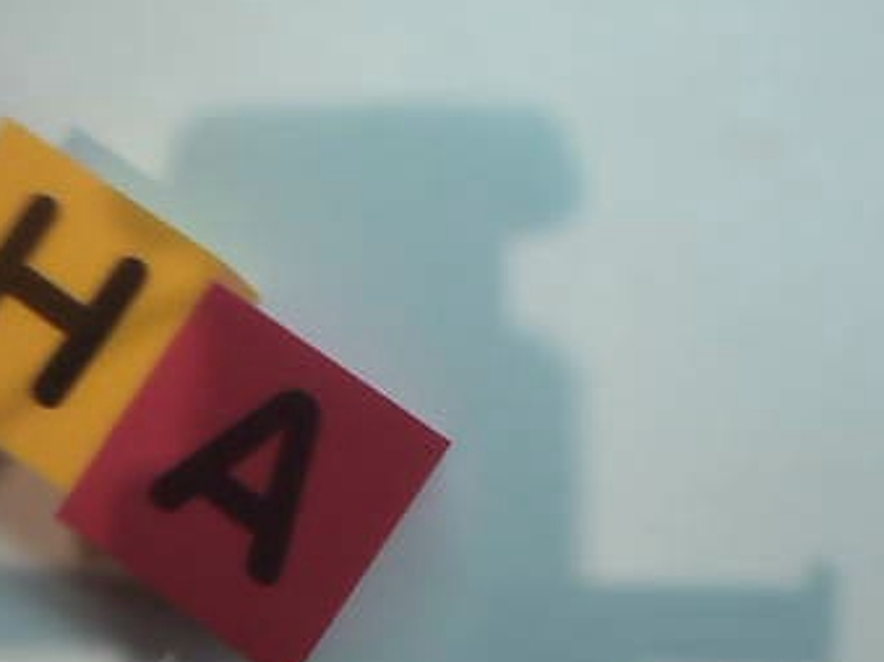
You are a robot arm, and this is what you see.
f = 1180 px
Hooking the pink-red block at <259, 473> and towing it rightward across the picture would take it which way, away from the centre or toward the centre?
toward the centre
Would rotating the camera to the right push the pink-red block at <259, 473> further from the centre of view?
yes
